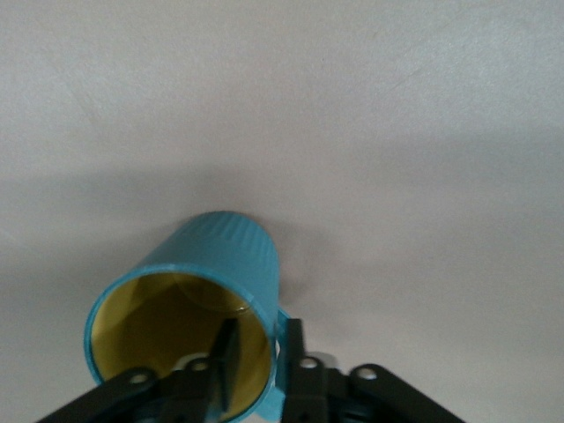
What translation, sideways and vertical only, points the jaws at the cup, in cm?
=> left 1.9, up 3.7
